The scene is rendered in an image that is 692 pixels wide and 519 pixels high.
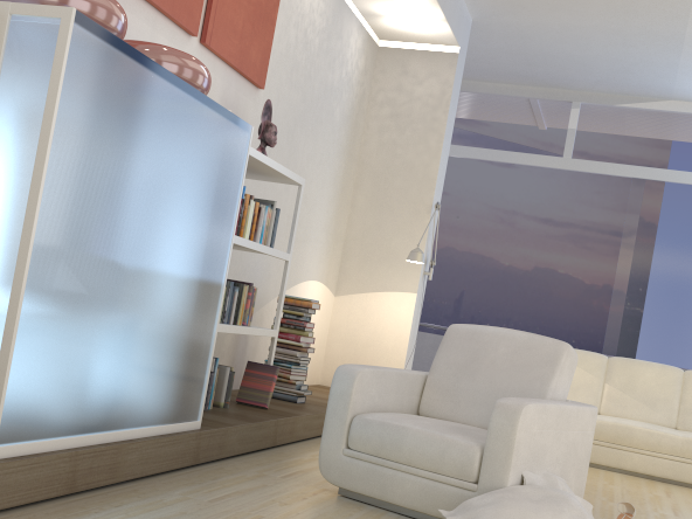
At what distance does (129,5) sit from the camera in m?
4.81

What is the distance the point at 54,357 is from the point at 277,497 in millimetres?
1321

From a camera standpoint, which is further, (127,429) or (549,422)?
(549,422)

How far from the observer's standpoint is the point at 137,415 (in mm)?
3978

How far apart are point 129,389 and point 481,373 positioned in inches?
69.5

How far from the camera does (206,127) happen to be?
4201 millimetres

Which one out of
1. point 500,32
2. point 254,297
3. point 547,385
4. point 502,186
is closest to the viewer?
point 547,385

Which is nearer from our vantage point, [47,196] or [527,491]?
[47,196]

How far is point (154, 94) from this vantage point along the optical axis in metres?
3.71

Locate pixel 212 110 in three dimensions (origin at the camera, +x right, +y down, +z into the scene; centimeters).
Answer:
(-55, -61, 423)

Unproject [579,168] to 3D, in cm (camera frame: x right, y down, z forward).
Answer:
(245, -96, 1124)

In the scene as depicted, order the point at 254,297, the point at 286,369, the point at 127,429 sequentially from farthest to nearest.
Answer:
the point at 286,369 > the point at 254,297 > the point at 127,429

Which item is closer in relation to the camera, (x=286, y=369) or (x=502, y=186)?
(x=286, y=369)

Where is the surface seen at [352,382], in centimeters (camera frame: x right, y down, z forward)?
(3, 54, 458)

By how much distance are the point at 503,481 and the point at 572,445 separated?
591 mm

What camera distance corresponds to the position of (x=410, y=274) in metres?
8.94

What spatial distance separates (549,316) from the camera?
56.6ft

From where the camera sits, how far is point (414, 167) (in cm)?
902

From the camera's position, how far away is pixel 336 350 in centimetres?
904

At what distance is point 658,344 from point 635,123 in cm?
263

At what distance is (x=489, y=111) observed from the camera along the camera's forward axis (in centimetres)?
1257

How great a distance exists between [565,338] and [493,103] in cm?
639

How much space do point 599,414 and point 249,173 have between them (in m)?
3.93
